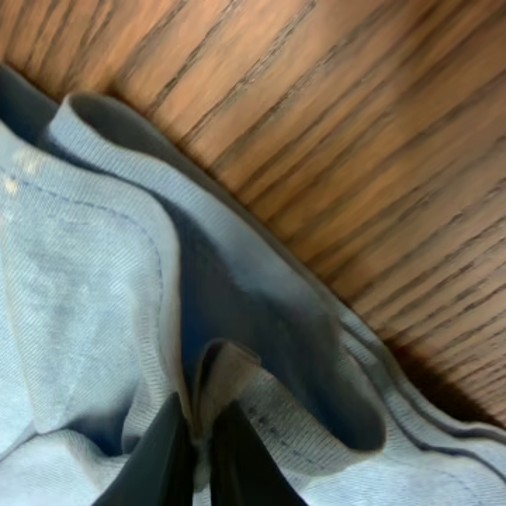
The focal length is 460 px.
1. Check whether the grey garment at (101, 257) sits less than 60mm away from the jaw tips. (yes/no)
Yes.
